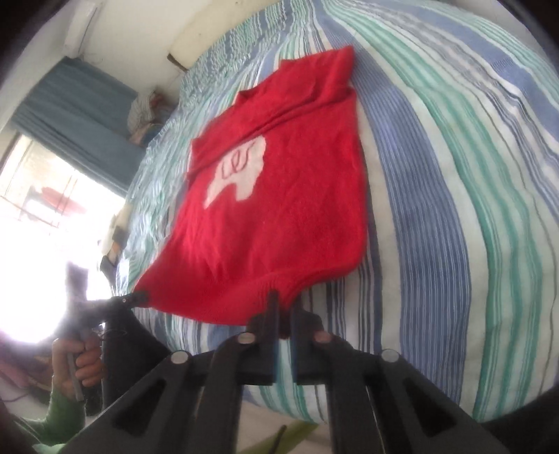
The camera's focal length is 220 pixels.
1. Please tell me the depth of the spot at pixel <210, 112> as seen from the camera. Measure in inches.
About 21.6 in from the camera.
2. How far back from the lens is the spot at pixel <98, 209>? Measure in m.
1.541 m from the camera.
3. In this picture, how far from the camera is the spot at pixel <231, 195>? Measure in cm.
Depth: 26.7 cm.
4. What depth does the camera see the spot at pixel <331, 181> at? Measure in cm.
That's 18.6 cm.
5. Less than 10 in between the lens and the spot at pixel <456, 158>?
yes
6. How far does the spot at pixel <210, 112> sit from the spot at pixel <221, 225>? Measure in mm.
Looks like 494 mm.
